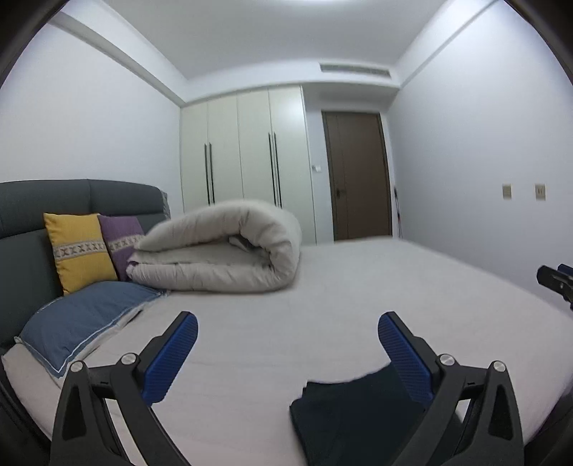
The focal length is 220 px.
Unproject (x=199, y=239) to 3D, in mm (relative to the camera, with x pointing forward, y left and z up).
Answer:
(969, 395, 35)

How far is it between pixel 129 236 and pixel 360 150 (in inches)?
123.98

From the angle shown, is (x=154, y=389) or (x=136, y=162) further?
(x=136, y=162)

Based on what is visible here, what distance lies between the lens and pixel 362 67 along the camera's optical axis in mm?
2121

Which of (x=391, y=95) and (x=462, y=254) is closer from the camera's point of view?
(x=462, y=254)

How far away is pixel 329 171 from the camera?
10.089 ft

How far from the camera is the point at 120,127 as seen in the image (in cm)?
140.4

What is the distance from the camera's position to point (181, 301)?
33.39 inches

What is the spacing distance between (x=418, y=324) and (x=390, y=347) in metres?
0.545

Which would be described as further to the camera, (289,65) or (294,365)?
(289,65)

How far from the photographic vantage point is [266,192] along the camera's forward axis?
2.766 meters

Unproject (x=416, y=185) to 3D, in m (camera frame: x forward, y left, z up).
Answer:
(2.416, -1.723, 0.793)

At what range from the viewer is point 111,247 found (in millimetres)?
961

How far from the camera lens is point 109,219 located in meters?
1.002

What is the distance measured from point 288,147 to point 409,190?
1758 mm

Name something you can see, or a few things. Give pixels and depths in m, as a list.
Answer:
- bed [322,287]: 0.876 m

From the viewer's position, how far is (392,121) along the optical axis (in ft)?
8.628

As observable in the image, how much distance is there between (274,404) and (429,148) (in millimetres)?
2701
